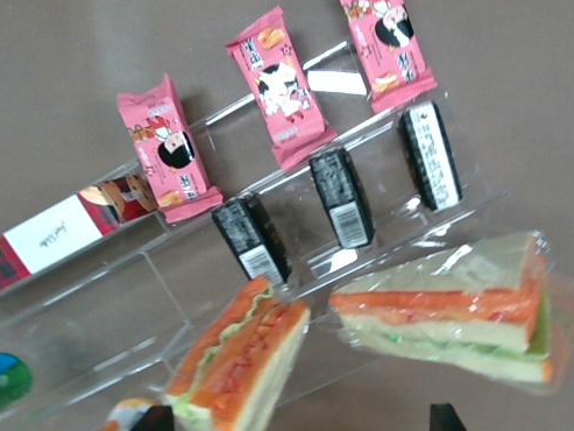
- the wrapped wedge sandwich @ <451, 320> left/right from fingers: 74 millimeters to the right
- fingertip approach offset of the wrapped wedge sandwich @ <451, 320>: 96 millimeters
